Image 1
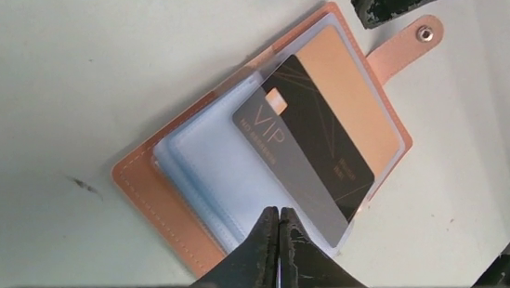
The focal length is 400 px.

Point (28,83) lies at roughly 0.146 metres from the camera.
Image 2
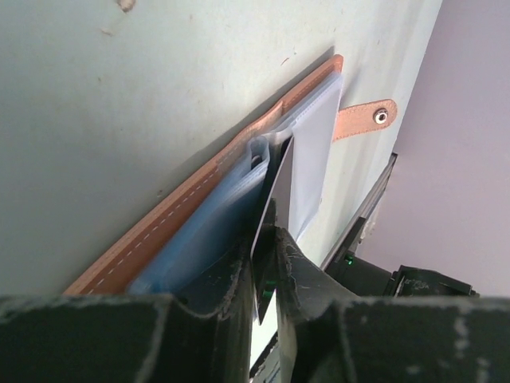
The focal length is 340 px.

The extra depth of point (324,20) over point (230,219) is 0.030 metres.
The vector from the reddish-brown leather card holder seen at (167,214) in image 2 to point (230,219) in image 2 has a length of 0.026 metres.
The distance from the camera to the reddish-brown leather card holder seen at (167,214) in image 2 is 0.093 metres.
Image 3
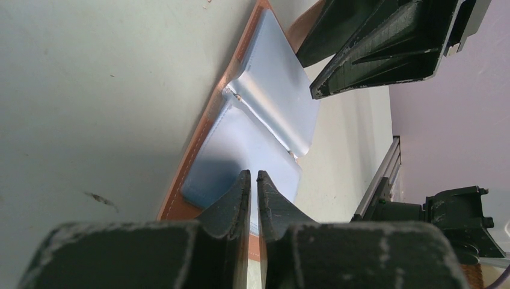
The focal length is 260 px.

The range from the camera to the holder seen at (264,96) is 0.163 metres.
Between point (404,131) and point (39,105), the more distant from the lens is point (404,131).
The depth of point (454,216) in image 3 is 0.334 metres.
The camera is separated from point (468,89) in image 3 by 0.548 metres.
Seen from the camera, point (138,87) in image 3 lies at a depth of 0.111 metres.
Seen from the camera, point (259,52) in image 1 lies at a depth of 0.204 metres.
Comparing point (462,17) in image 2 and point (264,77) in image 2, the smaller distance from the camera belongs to point (264,77) in image 2.
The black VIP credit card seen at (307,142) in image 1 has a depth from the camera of 0.197 metres.
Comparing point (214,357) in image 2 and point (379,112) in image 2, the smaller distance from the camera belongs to point (214,357) in image 2.
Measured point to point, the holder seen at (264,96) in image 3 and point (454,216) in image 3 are 0.330 metres apart.
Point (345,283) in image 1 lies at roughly 0.076 metres from the camera.
